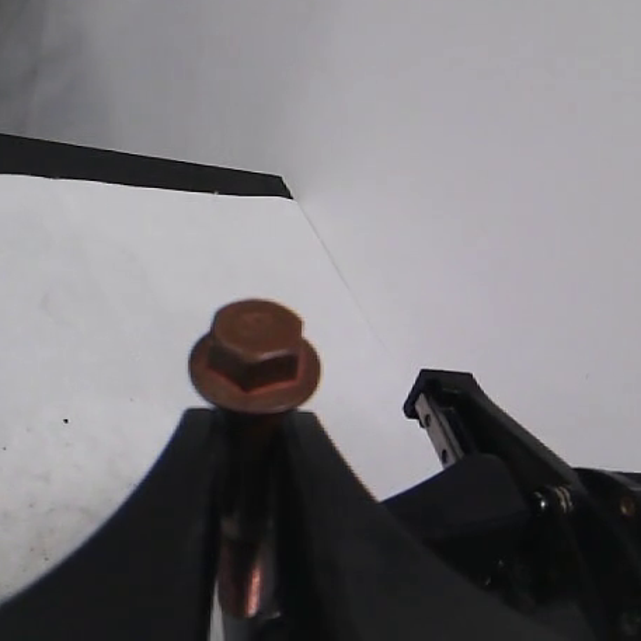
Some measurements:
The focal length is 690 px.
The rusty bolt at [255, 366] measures 2 cm across.
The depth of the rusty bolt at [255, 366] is 10 cm.
